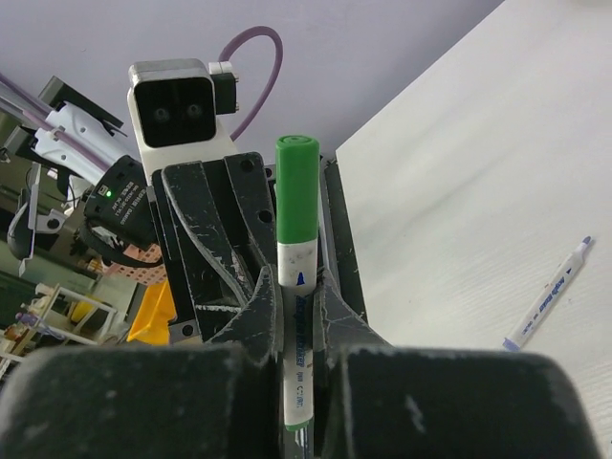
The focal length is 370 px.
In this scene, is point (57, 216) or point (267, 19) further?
point (57, 216)

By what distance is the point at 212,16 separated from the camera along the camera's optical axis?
1.946ft

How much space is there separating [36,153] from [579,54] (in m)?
0.60

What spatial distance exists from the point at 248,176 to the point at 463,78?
1.521ft

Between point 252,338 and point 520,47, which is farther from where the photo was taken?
point 520,47

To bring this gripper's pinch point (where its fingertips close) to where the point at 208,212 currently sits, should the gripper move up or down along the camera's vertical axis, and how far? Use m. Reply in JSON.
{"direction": "up", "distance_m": 0.026}

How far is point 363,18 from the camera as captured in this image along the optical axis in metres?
0.60

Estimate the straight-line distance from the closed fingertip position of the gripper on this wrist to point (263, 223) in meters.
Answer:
0.05

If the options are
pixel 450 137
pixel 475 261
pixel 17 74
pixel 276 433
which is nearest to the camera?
pixel 276 433

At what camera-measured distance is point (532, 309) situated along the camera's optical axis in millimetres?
300

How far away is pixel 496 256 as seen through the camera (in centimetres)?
35.6

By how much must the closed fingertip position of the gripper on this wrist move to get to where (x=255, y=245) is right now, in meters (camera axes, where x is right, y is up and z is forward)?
(-0.022, 0.010, 0.029)

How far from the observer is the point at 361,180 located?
60.1 cm

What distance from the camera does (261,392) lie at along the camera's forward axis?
46 mm

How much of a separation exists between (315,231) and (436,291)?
312 mm

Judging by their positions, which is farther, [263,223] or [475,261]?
[475,261]

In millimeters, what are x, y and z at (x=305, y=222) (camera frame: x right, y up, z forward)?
(0, 2, 110)

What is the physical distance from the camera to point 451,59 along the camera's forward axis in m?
0.58

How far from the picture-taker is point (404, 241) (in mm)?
460

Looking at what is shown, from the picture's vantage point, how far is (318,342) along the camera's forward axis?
0.08 m

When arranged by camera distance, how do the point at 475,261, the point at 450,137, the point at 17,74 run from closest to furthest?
the point at 475,261
the point at 450,137
the point at 17,74

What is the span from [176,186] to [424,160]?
40.1 centimetres

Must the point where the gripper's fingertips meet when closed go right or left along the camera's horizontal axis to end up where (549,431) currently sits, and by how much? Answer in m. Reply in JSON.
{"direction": "right", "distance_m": 0.022}

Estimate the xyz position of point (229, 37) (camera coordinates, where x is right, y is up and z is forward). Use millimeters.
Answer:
(-126, 320, 614)

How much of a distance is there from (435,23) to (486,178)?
342 millimetres

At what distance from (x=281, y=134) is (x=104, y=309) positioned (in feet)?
14.11

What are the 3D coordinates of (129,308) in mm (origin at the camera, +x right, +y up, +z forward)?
(-2045, -902, 4307)
